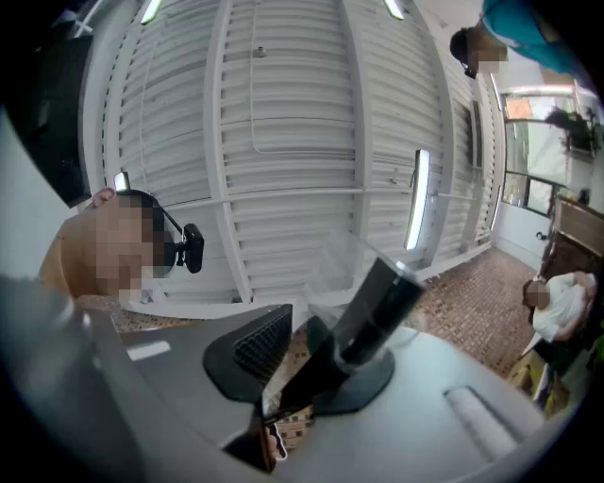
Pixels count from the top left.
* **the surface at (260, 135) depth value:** 1.1 meters
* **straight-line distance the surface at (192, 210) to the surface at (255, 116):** 1.2 meters
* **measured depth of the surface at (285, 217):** 1.5 meters
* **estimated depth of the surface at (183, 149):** 1.0 meters
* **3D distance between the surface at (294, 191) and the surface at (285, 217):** 0.3 meters
